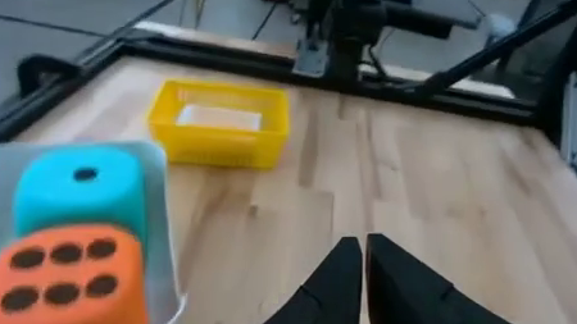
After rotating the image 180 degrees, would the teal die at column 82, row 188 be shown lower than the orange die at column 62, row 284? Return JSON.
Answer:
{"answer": "yes"}
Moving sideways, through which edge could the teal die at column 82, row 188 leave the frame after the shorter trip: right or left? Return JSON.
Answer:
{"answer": "left"}
